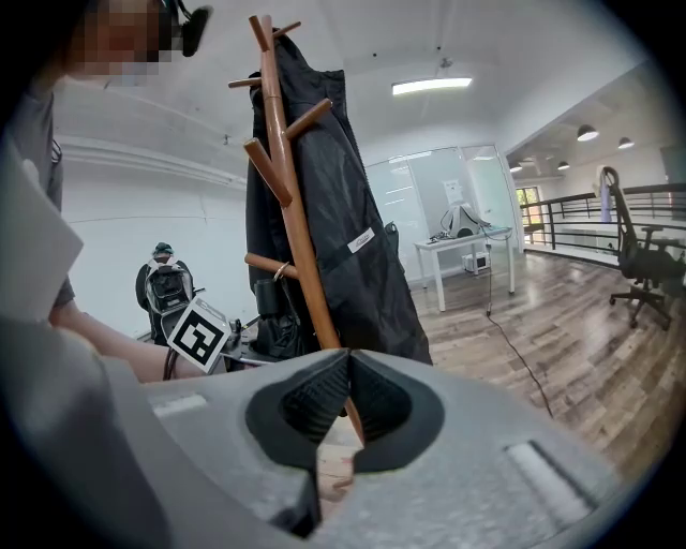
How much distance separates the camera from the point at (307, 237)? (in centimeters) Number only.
22.5

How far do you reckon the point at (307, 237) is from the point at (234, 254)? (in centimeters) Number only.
343.6

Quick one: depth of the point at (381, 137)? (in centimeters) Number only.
273.8

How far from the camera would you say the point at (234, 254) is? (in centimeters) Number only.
286.5

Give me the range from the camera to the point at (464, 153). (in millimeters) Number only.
2442

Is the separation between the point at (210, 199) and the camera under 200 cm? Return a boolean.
False

